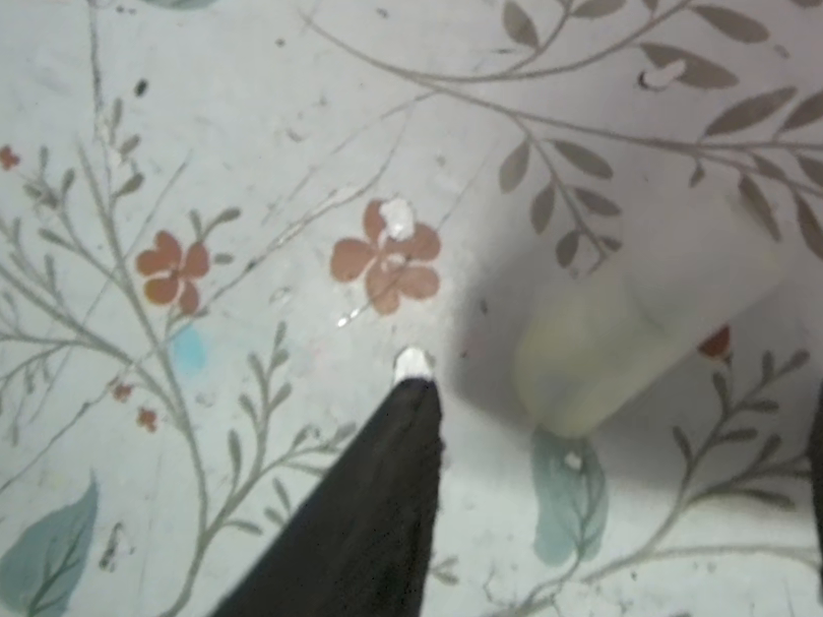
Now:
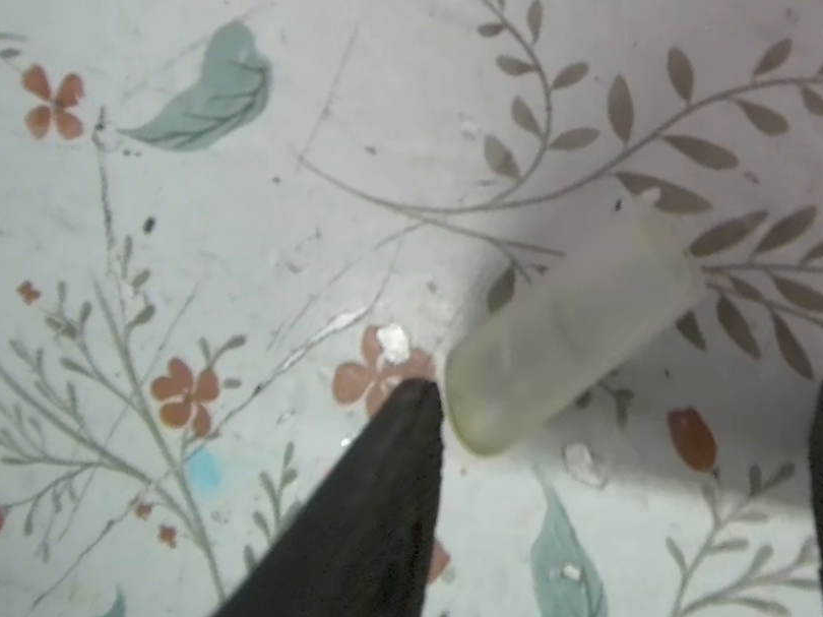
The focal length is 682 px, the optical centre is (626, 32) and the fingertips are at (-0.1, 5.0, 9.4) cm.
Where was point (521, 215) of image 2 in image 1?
[538, 85]
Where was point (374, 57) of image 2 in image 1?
out of view
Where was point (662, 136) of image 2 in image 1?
[691, 6]
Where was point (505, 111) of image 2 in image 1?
out of view
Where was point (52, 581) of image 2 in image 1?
[21, 466]
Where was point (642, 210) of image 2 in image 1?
[666, 85]
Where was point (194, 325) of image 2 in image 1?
[185, 196]
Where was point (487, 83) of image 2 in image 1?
out of view
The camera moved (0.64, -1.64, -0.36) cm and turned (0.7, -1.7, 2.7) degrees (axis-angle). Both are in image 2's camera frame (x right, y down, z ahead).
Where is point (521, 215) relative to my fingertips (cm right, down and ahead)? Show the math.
Same point in image 1: (538, 85)
Lens distortion: small
Corrected for the turn = (538, 85) rotated by (-0.7, 1.7, -2.7) degrees = (561, 97)
Disparity in y = 97 - 215 = -118 px
Pixels from centre = 97 - 32 = 65 px
Depth = (focal length * move down - pixels from centre * move ahead) / disparity = (682 * (-1.64) - 65 * (-0.36)) / (-118) = (-1118.48 - (-23.4)) / (-118) = -1095.08 / (-118) = 9.3 cm
Right of the camera: about -1.4 cm
Down from the camera: about 2.3 cm
From the fingertips = (right, down, depth) - fingertips = (-1.4, 2.3, 9.3) - (-0.1, 5.0, 9.4) = (-1.3, -2.7, -0.1) cm
Between the fingers? no
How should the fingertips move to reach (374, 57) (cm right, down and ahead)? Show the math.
Same point in image 1: out of view, so can't triangulate
Depth by eye: about 10.1 cm
Right of the camera = (x - centre x) * depth / focal length = (374 - 626) * 10.1 / 682 = -3.7 cm
Down from the camera = (y - centre y) * depth / focal length = (57 - 32) * 10.1 / 682 = 0.4 cm
From the fingertips = (right, down, depth) - fingertips = (-3.7, 0.4, 10.1) - (-0.1, 5.0, 9.4) = (-3.6, -4.6, 0.7) cm
Between the fingers? no
